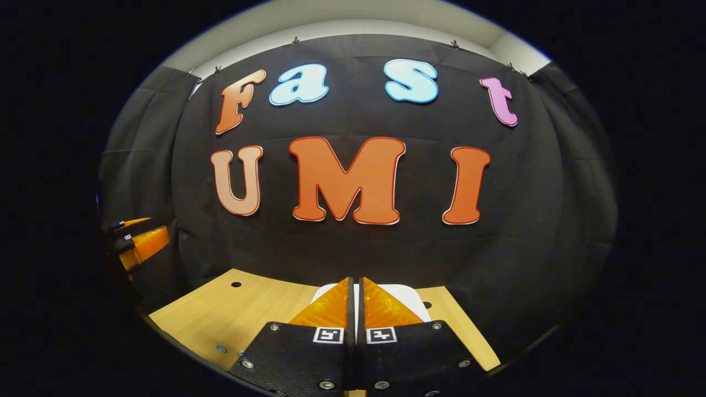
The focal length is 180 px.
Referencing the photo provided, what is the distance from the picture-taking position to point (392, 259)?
0.57 meters

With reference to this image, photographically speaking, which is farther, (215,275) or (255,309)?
(215,275)

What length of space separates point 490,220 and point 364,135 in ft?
1.76

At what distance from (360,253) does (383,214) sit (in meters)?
0.18

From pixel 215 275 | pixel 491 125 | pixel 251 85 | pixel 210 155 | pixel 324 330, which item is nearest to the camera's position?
pixel 324 330

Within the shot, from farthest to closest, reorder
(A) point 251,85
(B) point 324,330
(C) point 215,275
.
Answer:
(C) point 215,275 > (A) point 251,85 > (B) point 324,330

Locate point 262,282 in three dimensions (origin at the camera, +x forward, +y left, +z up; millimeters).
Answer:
(638, 411, -401)

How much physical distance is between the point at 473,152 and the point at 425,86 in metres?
0.28

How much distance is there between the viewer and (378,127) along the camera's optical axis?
458 mm

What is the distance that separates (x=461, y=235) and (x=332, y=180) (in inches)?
18.71

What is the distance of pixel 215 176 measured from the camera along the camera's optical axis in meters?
0.56

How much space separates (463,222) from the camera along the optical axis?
50.2 centimetres

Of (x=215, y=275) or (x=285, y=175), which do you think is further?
(x=215, y=275)

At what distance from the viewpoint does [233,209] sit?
59.4 cm

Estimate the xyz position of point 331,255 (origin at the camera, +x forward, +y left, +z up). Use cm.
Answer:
(58.8, 7.8, -20.3)

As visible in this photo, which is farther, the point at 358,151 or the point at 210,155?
the point at 210,155

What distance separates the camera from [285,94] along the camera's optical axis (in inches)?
18.03

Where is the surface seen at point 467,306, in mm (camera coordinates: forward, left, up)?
(554, -526, -544)

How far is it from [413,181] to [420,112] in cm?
24.2

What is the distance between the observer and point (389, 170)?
47.9 centimetres

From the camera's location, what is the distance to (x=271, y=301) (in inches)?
20.60

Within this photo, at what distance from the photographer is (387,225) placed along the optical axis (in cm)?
53.3

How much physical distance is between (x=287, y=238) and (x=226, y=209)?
0.32m
